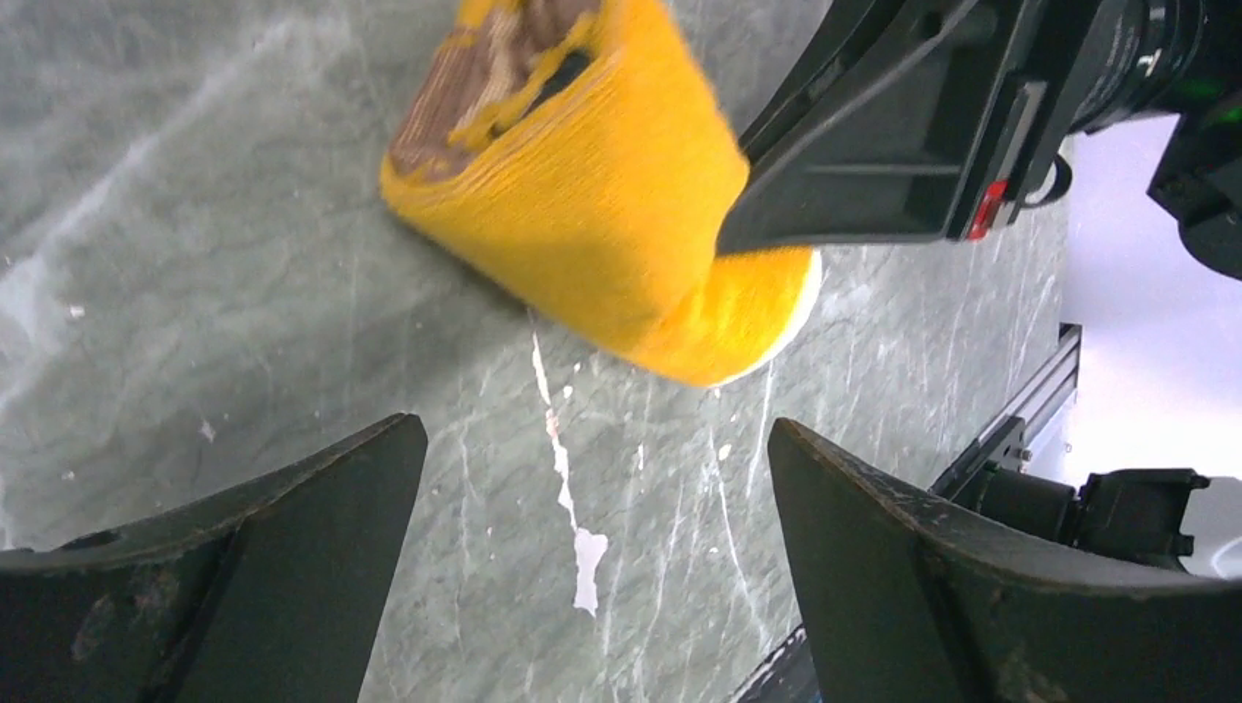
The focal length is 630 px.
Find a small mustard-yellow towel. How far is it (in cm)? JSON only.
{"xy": [563, 169], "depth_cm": 12.6}
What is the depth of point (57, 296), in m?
0.125
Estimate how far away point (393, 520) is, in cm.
13.2
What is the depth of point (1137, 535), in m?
0.398
